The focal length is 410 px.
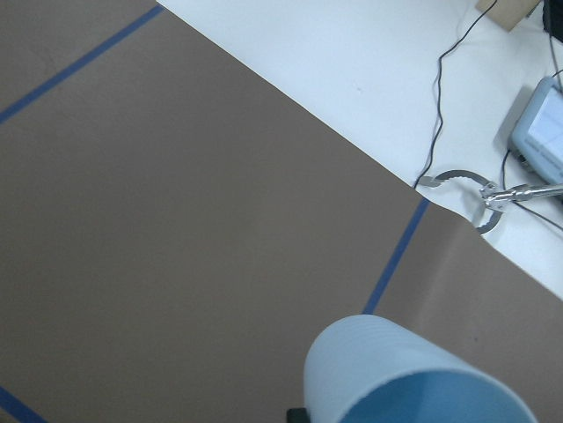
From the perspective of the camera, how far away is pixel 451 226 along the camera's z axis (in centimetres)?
48.4

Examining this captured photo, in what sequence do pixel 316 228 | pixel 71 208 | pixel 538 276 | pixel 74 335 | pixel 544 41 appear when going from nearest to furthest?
pixel 74 335 → pixel 71 208 → pixel 316 228 → pixel 538 276 → pixel 544 41

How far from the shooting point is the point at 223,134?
45.1cm

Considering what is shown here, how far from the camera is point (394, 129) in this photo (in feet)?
2.211

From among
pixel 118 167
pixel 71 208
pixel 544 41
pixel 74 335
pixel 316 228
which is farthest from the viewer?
pixel 544 41

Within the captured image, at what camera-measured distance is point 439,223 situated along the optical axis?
48.3cm

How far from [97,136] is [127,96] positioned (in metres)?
0.058

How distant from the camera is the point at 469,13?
0.863 metres

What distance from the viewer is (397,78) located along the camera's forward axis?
0.724 meters

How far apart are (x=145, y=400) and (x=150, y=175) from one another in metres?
0.205

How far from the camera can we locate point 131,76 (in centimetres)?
44.7

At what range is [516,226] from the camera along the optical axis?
26.30 inches

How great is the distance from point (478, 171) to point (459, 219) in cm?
24.9

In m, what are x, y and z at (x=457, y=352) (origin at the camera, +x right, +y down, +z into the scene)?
(0.183, 0.145, 0.425)

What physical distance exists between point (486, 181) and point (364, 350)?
593 mm

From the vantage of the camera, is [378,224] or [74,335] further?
[378,224]

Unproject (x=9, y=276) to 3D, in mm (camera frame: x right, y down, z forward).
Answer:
(-225, 51, 336)

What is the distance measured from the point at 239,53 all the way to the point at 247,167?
28.8cm

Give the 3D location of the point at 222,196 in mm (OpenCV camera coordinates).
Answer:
(-61, -18, 421)

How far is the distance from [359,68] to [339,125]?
5.40 inches

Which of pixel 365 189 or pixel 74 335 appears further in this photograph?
pixel 365 189

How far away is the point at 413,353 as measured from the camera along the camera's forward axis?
146 millimetres

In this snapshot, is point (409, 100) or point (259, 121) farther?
point (409, 100)
